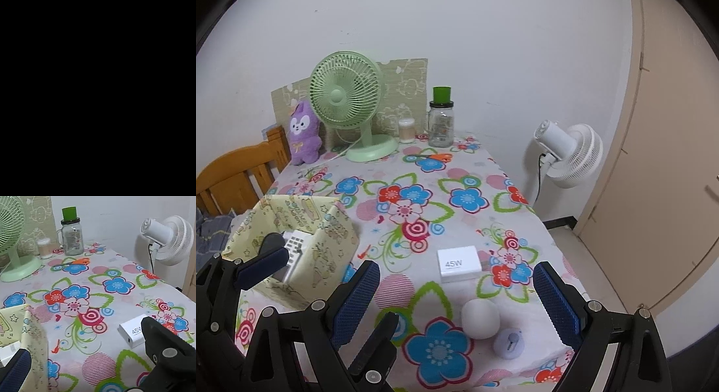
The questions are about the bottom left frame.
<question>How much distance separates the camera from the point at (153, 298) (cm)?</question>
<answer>~36.7 cm.</answer>
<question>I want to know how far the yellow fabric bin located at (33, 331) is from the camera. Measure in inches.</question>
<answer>~8.4 in.</answer>
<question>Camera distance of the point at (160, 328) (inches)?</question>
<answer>~3.4 in.</answer>
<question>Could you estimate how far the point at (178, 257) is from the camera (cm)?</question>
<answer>~70.3 cm.</answer>
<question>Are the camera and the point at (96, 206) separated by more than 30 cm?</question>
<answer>Yep.</answer>
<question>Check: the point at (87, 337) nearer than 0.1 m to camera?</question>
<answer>Nope.</answer>
